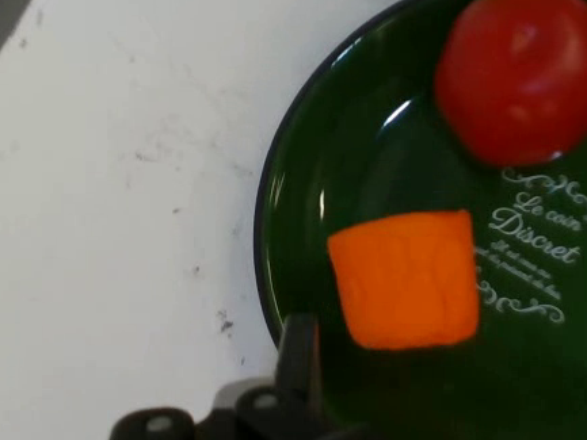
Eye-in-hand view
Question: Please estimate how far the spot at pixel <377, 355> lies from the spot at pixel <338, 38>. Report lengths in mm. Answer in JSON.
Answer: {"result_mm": 153}

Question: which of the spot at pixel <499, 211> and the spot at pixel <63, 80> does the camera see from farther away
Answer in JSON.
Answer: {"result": "spot at pixel <63, 80>"}

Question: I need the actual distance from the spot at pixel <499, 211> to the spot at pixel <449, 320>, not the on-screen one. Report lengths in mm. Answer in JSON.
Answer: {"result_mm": 72}

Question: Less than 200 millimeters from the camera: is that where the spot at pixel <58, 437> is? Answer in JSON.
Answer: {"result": false}

